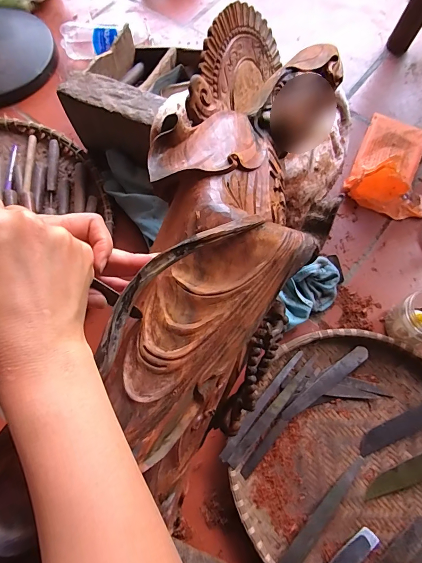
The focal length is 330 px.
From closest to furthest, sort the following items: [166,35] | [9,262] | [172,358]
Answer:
[9,262] < [172,358] < [166,35]

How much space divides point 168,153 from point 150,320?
0.153 meters

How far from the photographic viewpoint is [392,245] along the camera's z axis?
57.6cm

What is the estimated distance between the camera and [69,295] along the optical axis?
0.644ft

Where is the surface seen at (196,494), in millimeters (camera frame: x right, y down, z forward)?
(-20, 288, 438)

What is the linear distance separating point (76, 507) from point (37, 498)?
0.020m

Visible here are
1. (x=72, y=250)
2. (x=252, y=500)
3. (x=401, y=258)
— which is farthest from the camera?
(x=401, y=258)

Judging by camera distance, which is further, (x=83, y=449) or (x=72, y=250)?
(x=72, y=250)

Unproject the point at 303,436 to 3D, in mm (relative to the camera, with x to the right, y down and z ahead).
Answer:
(130, 219, 465)

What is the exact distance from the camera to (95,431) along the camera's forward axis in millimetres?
173

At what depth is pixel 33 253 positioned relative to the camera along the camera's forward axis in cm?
18.3

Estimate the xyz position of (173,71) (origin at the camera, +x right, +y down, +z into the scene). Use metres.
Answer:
(-0.067, -0.375, 0.600)

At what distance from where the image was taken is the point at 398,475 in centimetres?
44.2

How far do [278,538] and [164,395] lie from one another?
32.8 centimetres

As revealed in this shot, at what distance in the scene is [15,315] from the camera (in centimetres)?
17.4

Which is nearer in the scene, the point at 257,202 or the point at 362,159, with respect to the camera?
the point at 257,202

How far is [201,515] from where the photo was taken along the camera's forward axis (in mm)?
429

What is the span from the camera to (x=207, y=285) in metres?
0.257

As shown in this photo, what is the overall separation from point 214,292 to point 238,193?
3.69 inches

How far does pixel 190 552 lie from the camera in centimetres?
39.9

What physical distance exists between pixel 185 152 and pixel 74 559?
288mm

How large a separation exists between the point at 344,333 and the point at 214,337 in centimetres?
30.6

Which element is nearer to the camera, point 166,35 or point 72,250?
point 72,250
